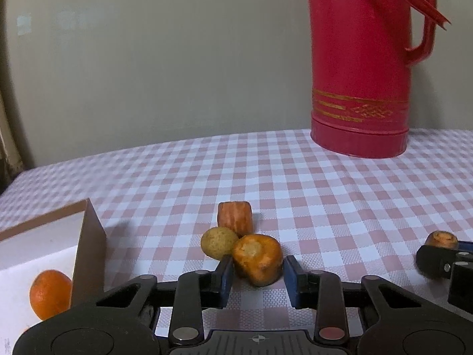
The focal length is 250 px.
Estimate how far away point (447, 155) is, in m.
0.302
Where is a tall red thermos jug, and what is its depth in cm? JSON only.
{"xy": [359, 71], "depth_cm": 25.1}
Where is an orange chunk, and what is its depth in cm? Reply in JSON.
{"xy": [257, 259], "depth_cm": 14.3}
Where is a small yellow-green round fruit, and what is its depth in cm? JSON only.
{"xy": [219, 246], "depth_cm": 16.5}
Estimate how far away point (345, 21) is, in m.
0.223
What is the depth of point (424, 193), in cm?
23.0
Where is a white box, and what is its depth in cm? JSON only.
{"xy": [89, 238], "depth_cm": 16.2}
